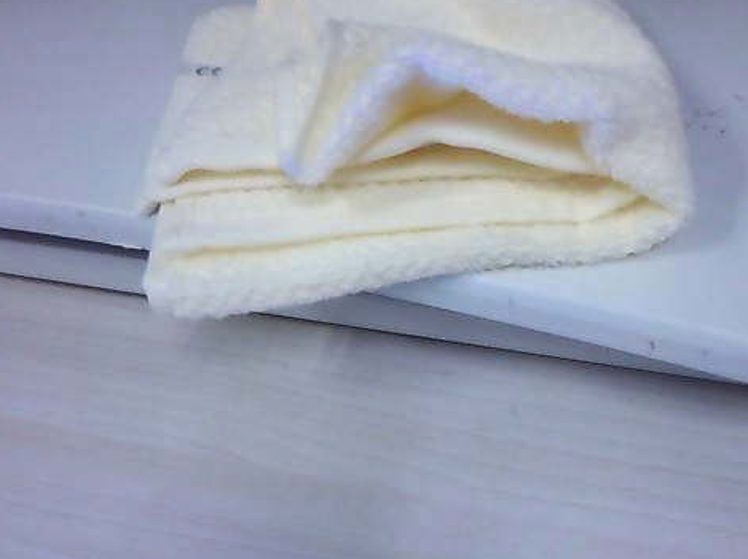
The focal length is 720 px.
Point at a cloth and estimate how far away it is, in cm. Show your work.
Location: (361, 140)
Opposite edges: (149, 167), (674, 90)
Apparent size = √((674 - 149)² + (167 - 90)²) = 531 px
True size ≈ 18.1 cm
Distance from the camera = focal length × true size / apparent size = 720 × 18.1 / 531 = 24.5 cm
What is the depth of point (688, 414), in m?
0.284
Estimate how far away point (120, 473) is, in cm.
27.2
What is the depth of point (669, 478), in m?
0.264
